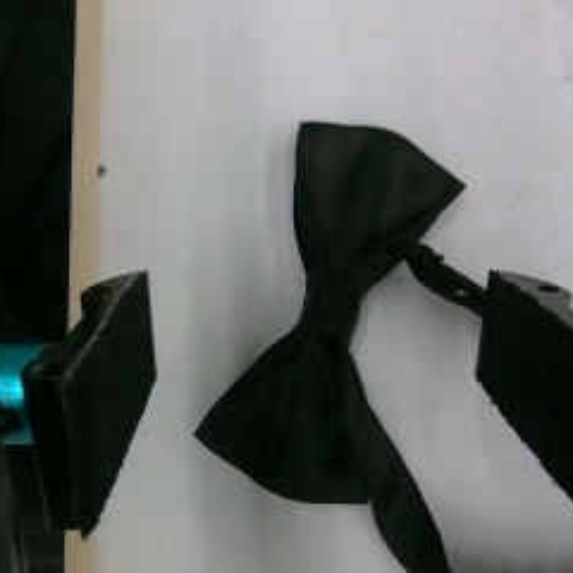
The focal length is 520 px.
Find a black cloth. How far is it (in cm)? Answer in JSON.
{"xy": [292, 426], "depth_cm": 13.0}
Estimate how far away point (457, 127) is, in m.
0.152
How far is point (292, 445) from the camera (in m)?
0.130
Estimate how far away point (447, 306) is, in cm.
14.5
